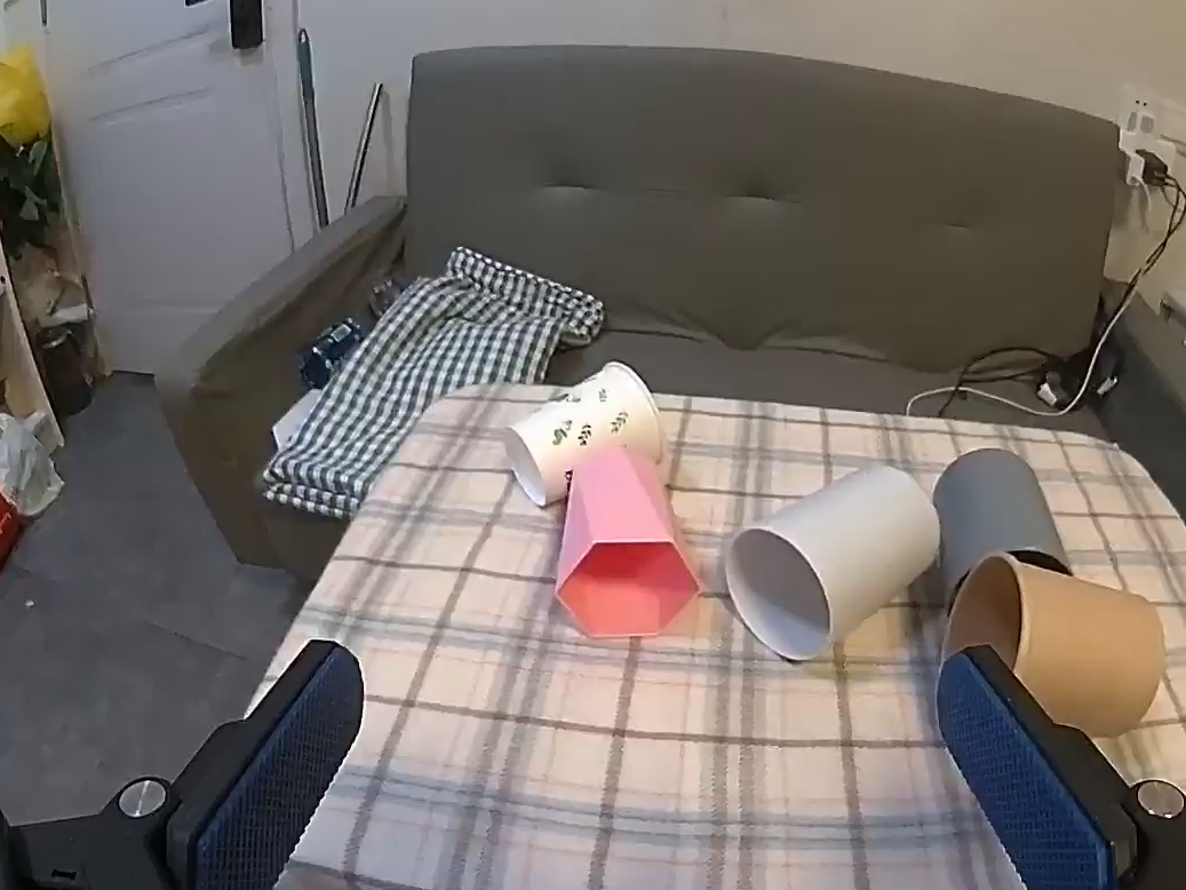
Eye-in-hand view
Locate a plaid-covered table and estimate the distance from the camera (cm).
x=674, y=764, 28.6 centimeters
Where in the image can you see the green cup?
I don't see a green cup.
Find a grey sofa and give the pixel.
x=741, y=215
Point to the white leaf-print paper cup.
x=583, y=429
